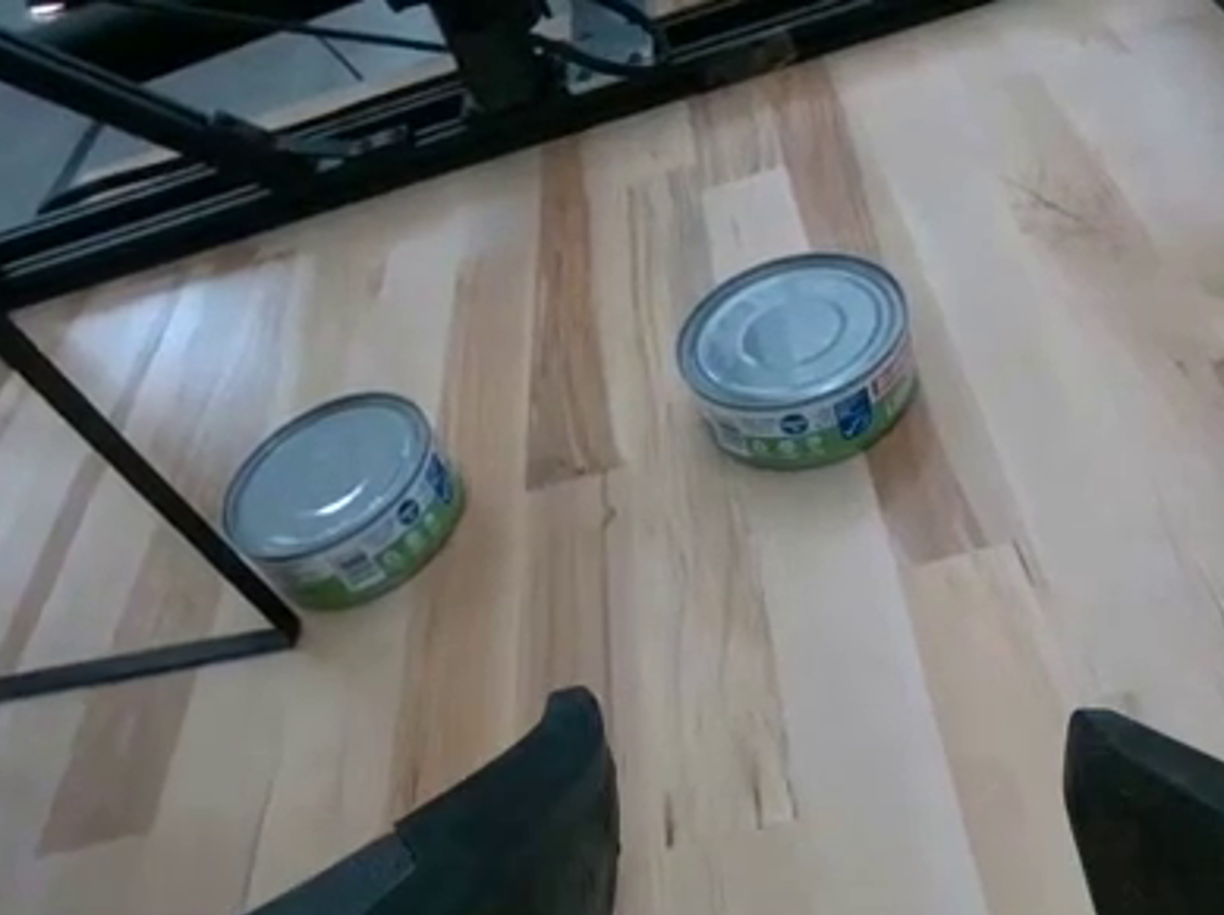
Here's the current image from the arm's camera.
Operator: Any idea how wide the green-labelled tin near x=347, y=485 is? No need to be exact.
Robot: 3 in
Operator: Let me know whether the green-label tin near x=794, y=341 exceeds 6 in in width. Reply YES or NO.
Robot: NO
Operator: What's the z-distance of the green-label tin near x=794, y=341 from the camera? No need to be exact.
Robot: 14 in
